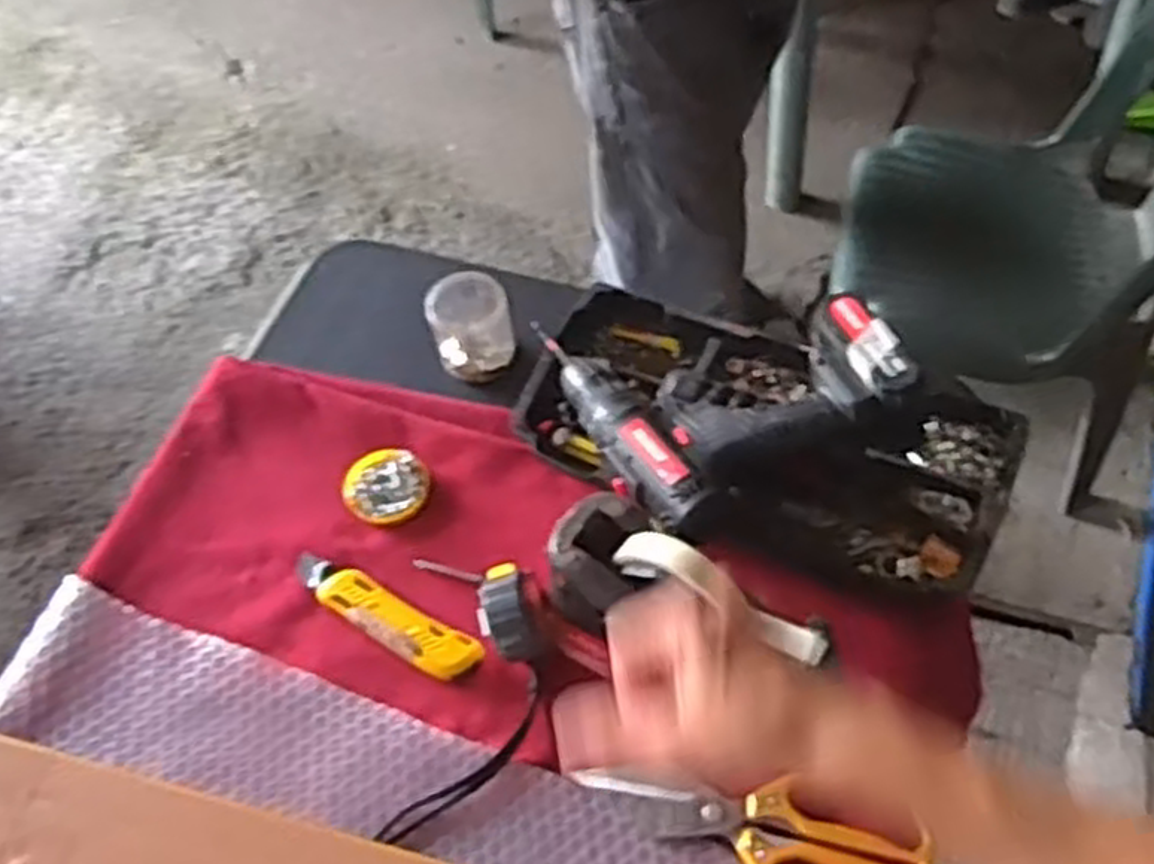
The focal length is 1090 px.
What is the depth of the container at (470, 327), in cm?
88.4
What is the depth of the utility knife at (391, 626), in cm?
77.4
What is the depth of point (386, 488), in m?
0.827
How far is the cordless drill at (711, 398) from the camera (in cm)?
80.9
